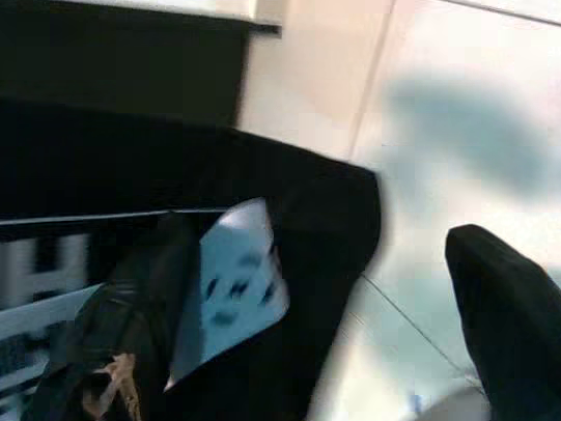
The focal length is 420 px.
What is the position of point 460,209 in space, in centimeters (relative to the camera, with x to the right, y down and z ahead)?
(28.4, -0.1, 66.2)

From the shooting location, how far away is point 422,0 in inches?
25.55

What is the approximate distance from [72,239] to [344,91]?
782mm

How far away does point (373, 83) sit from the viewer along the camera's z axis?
0.76 metres

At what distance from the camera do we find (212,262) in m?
0.11

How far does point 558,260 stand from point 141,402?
0.62m

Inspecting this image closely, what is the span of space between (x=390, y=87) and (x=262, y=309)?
0.70 m

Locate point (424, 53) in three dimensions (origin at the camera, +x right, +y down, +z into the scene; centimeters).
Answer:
(23.1, -25.2, 66.3)

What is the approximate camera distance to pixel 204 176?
12.0cm

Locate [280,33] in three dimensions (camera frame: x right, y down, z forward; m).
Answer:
(0.000, -0.413, 0.964)

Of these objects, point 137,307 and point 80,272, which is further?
point 80,272

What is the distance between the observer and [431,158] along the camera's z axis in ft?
2.27

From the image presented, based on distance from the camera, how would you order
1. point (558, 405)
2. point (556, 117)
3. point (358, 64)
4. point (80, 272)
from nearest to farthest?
point (558, 405) → point (80, 272) → point (556, 117) → point (358, 64)

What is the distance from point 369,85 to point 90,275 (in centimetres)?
74.2

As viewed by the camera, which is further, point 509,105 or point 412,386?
point 412,386

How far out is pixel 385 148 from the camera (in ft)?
2.53

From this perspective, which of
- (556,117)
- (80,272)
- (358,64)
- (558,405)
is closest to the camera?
(558,405)

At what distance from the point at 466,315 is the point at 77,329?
0.250 feet

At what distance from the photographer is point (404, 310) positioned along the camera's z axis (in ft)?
2.60

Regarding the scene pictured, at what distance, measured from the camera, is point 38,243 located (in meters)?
0.10

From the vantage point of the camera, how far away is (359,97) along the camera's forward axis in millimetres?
797

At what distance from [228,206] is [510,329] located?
0.250ft

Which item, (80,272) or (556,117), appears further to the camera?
(556,117)
